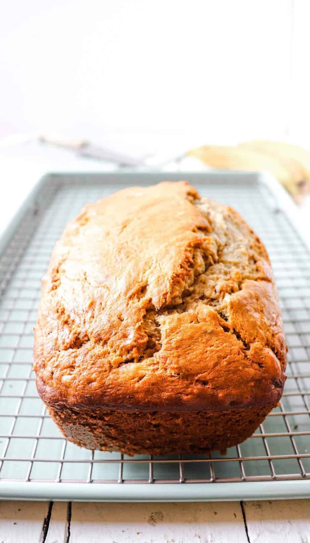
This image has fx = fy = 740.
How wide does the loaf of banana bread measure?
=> 12.7 centimetres.
